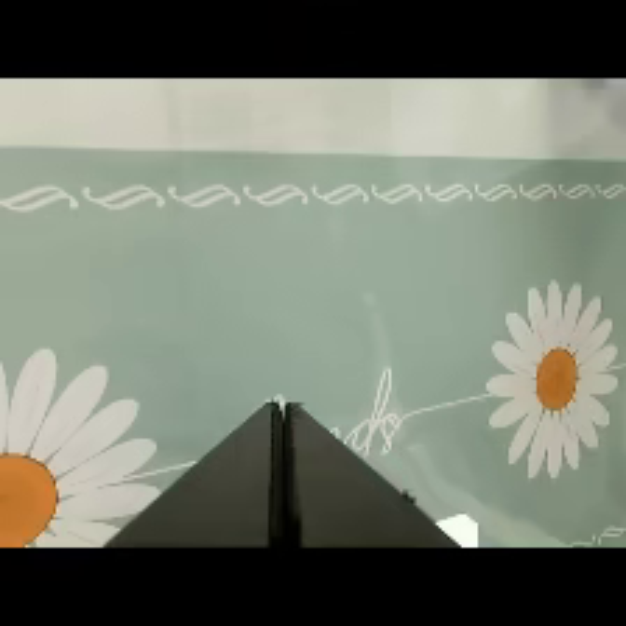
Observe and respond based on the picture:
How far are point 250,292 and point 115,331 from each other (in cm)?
6.2

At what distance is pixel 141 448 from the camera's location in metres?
0.275

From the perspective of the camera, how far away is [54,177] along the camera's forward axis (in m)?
0.251

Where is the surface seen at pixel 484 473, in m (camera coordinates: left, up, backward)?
(-0.110, -0.085, -0.381)

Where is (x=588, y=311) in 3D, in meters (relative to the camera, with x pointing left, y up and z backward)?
(-0.185, 0.008, -0.419)

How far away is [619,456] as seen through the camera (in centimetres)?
44.7

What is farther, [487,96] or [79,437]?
[487,96]

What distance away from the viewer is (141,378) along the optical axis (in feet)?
0.896

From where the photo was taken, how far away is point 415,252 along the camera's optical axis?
13.51 inches

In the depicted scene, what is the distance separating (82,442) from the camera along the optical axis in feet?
0.861

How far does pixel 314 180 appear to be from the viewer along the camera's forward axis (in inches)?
12.19

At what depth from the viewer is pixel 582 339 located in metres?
0.418

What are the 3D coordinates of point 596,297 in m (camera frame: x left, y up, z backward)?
(-0.192, 0.016, -0.422)

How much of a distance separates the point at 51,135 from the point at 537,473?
1.072 feet

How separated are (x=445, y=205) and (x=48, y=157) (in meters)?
0.199

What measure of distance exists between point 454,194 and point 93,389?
0.687 ft

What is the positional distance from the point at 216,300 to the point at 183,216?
38 millimetres

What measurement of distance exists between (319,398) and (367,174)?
11.0cm

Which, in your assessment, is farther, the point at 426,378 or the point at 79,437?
the point at 426,378

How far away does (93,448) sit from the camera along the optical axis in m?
0.265
